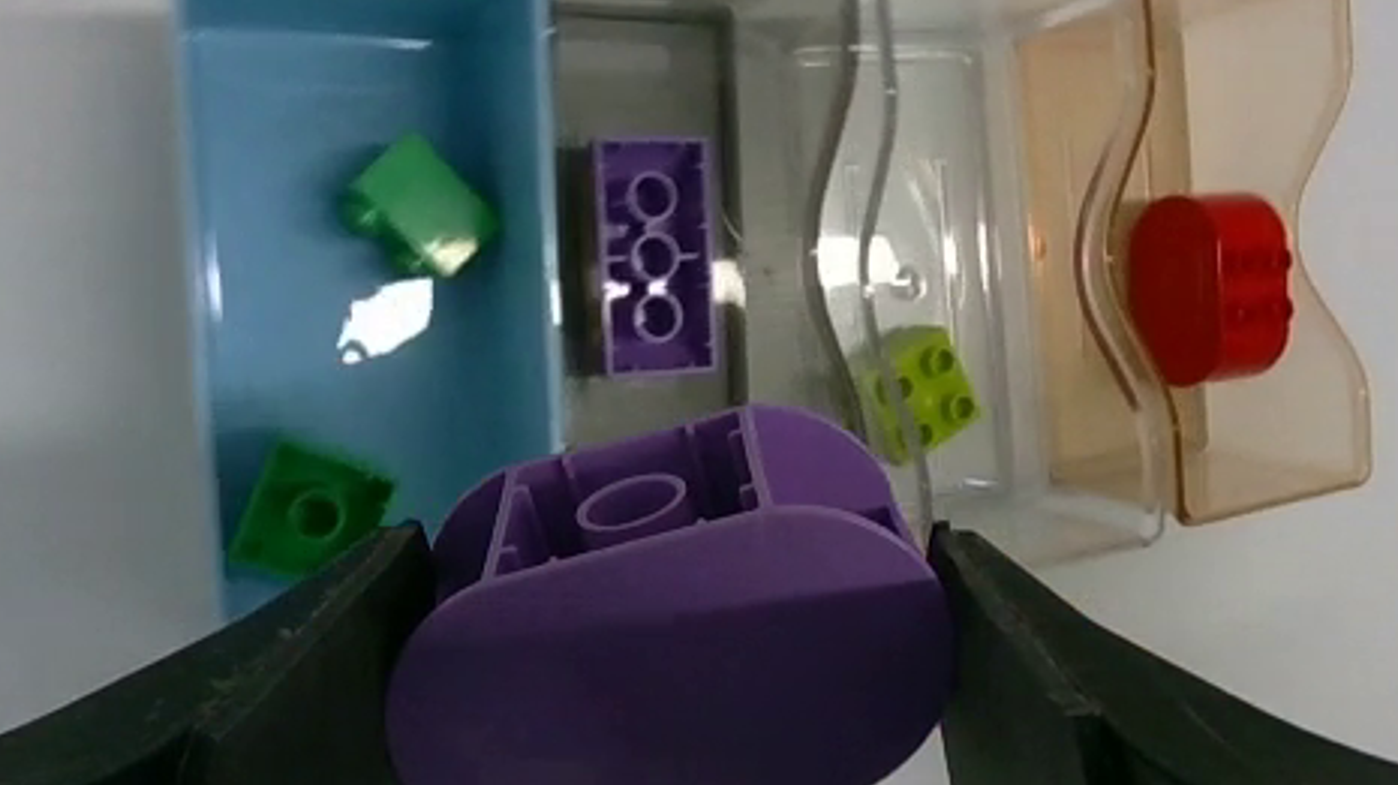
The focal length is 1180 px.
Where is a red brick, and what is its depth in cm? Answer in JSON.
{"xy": [1213, 284], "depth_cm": 37.4}
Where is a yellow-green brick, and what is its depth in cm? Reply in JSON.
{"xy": [927, 392], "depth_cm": 35.3}
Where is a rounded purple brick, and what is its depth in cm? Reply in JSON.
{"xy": [662, 663], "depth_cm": 11.9}
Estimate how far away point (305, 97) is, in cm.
29.6
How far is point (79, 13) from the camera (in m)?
0.278
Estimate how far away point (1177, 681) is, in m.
0.093
